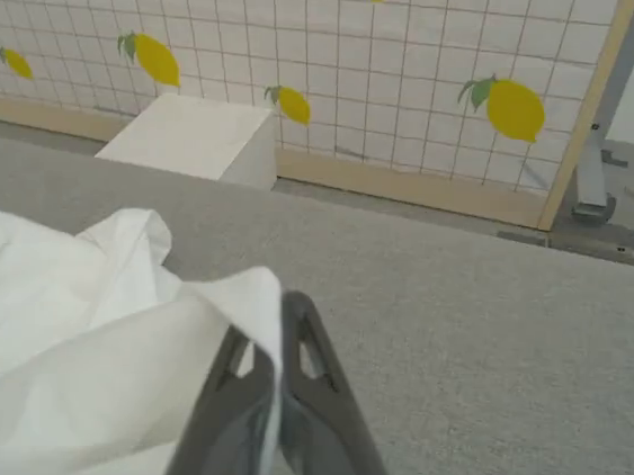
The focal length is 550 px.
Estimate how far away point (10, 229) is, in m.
0.33
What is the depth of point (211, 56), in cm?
90.6
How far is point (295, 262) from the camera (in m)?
0.35
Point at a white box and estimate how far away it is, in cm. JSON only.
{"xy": [197, 136], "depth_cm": 88.5}
